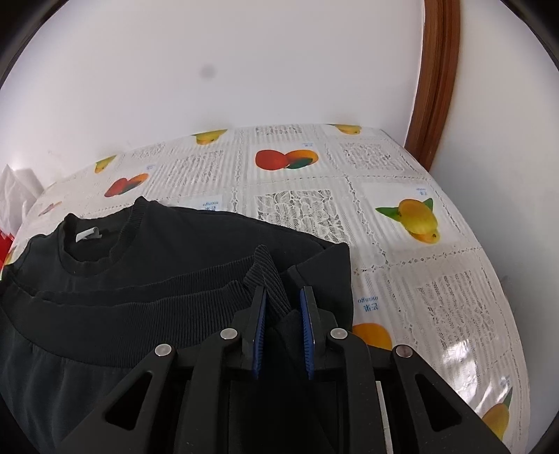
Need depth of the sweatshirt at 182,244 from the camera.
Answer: 17.6 cm
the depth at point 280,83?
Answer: 31.2 cm
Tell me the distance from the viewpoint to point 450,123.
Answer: 29.4 cm
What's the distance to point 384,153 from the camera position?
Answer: 29.8 cm
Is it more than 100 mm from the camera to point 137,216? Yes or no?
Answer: yes
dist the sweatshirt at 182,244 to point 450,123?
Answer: 50.6 cm
